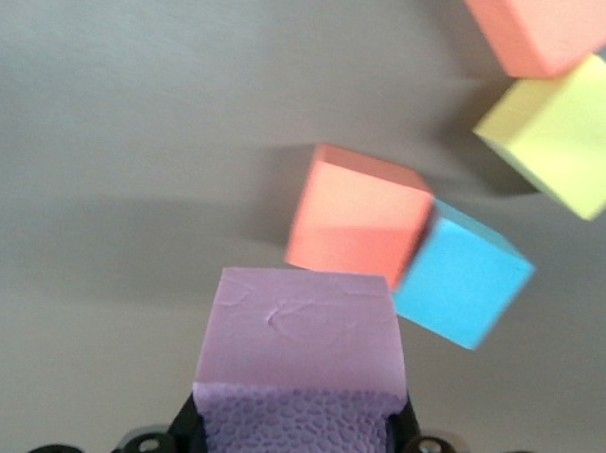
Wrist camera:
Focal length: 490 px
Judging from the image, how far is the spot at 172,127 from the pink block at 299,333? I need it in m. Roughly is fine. Close to 0.20 meters.
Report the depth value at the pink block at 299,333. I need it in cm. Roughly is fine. The pink block at 299,333 sits about 15 centimeters away.
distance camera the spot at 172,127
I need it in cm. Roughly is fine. Approximately 31 centimeters.
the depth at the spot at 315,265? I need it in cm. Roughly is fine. 27 centimeters or so.
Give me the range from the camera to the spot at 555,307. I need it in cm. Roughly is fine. About 33 centimeters from the camera.
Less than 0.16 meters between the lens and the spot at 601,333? no
